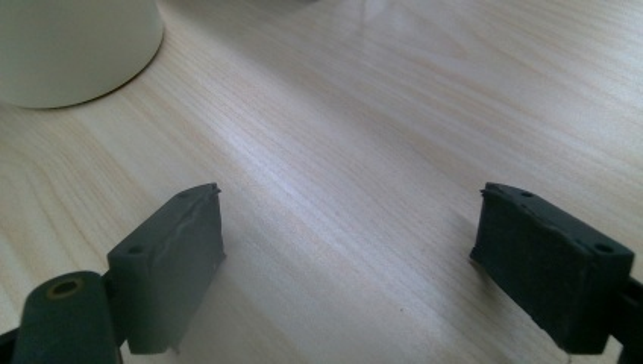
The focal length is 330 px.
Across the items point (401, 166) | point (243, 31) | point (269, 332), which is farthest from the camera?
point (243, 31)

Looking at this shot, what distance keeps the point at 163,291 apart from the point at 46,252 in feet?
0.227

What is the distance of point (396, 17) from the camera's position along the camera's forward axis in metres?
0.159

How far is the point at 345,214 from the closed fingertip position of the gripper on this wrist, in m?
0.006

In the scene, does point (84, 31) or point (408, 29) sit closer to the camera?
point (84, 31)

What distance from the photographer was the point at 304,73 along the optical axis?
14.0 centimetres

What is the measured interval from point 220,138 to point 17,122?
0.081m

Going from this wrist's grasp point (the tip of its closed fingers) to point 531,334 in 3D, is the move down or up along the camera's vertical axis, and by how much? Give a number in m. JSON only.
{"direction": "down", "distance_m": 0.036}

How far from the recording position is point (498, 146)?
0.122 metres

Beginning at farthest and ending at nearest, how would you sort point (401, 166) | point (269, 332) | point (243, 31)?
point (243, 31) > point (401, 166) > point (269, 332)

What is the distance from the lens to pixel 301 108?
0.430 ft

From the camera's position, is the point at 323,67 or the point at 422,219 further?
the point at 323,67

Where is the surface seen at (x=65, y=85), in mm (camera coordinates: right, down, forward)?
(-96, -36, 123)

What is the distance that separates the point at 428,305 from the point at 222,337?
5.9 centimetres

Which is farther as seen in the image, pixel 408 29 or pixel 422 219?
pixel 408 29

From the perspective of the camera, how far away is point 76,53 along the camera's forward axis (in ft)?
0.382

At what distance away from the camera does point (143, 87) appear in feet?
0.449

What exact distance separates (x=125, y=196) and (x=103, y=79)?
0.051 m

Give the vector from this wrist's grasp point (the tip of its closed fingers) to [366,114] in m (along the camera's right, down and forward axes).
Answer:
(0.009, -0.033, 0.017)

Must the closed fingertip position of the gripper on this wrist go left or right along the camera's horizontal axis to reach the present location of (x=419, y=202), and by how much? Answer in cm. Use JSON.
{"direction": "right", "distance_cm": 2.4}

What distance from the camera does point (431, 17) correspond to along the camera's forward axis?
6.25 inches

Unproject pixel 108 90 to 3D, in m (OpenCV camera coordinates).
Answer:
(-0.086, -0.037, 0.132)

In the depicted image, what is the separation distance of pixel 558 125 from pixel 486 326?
0.085 meters

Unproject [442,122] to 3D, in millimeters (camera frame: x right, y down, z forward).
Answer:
(47, -23, 128)

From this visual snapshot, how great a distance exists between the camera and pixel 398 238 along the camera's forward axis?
0.105 m

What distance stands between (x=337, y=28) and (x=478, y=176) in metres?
0.094

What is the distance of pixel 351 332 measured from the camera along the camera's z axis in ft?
0.301
